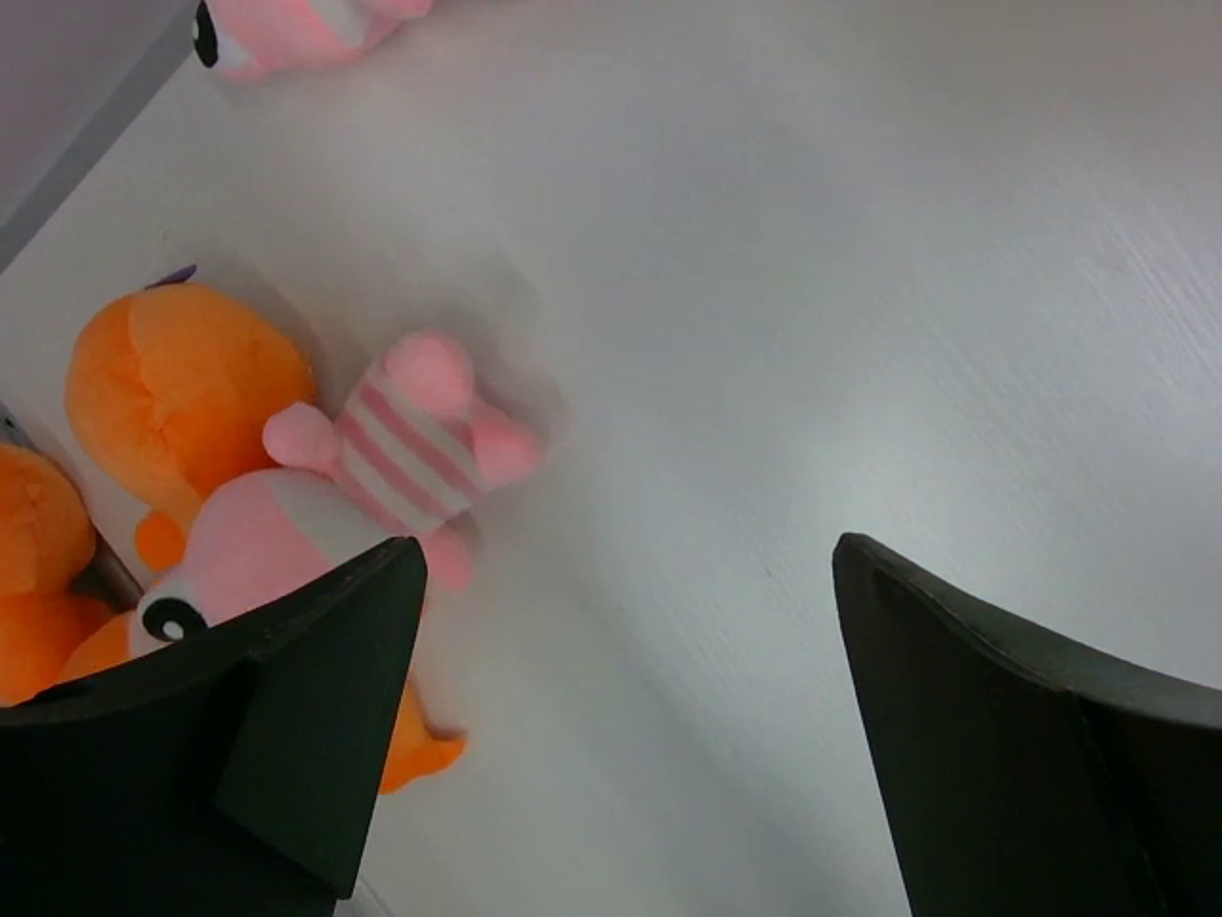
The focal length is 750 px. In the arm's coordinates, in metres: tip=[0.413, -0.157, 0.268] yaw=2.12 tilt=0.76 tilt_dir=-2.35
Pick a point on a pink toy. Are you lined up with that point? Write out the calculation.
Pink toy: at (252, 39)
Spot straight below the gripper: (739, 433)
Gap right in the image ≈ -0.220 m
Gap up in the image ≈ 0.189 m
Image right, in the arm's axes = (cos(yaw), sin(yaw)) = (cos(2.12), sin(2.12)) = (-0.522, 0.853)
Image up, in the arm's axes = (-sin(yaw), cos(yaw)) = (-0.853, -0.522)
Move = gap right × image right + gap up × image up = -0.220 × (-0.522, 0.853) + 0.189 × (-0.853, -0.522) = (-0.046, -0.286) m
New position = tip + move = (0.413, -0.157) + (-0.046, -0.286) = (0.367, -0.443) m
Distance to move = √((-0.046)² + (-0.286)²) = 0.290 m
Lined up (within 0.02 m)? 0.290 ≥ 0.02, so no
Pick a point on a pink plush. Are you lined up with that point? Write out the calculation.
Pink plush: at (417, 447)
Spot straight below the gripper: (739, 433)
Gap right in the image ≈ -0.148 m
Gap up in the image ≈ -0.003 m
Image right, in the arm's axes = (cos(yaw), sin(yaw)) = (cos(2.12), sin(2.12)) = (-0.522, 0.853)
Image up, in the arm's axes = (-sin(yaw), cos(yaw)) = (-0.853, -0.522)
Move = gap right × image right + gap up × image up = -0.148 × (-0.522, 0.853) + (-0.003) × (-0.853, -0.522) = (0.080, -0.125) m
New position = tip + move = (0.413, -0.157) + (0.080, -0.125) = (0.493, -0.282) m
Distance to move = √(0.080² + (-0.125)²) = 0.148 m
Lined up (within 0.02 m)? 0.148 ≥ 0.02, so no
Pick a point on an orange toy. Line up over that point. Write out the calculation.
Orange toy: at (180, 373)
Spot straight below the gripper: (739, 433)
Gap right in the image ≈ -0.258 m
Gap up in the image ≈ 0.034 m
Image right, in the arm's axes = (cos(yaw), sin(yaw)) = (cos(2.12), sin(2.12)) = (-0.522, 0.853)
Image up, in the arm's axes = (-sin(yaw), cos(yaw)) = (-0.853, -0.522)
Move = gap right × image right + gap up × image up = -0.258 × (-0.522, 0.853) + 0.034 × (-0.853, -0.522) = (0.106, -0.238) m
New position = tip + move = (0.413, -0.157) + (0.106, -0.238) = (0.519, -0.395) m
Distance to move = √(0.106² + (-0.238)²) = 0.261 m
Already lined up (within 0.02 m)? 0.261 ≥ 0.02, so no
